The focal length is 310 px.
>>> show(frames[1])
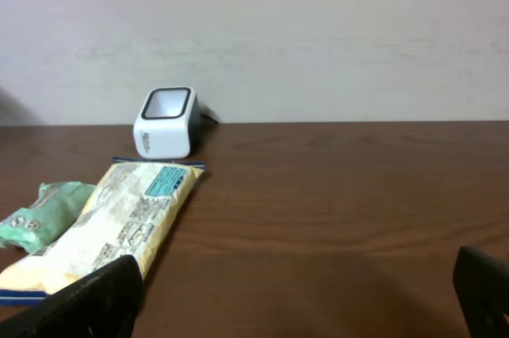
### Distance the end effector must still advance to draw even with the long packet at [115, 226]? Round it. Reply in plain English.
Projected onto the approach axis, the distance from the fingertips to the long packet at [115, 226] comes to 19 cm.

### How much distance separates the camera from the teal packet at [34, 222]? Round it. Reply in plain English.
The teal packet at [34, 222] sits 33 cm from the camera.

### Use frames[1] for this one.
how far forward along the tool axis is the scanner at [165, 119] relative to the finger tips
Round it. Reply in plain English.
In the gripper's forward direction, the gap from the tips to the scanner at [165, 119] measures 40 cm.

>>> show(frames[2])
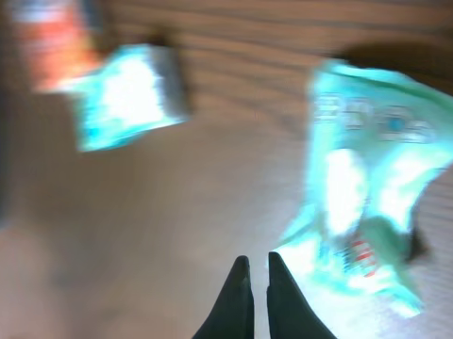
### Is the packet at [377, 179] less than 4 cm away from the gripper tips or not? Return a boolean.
False

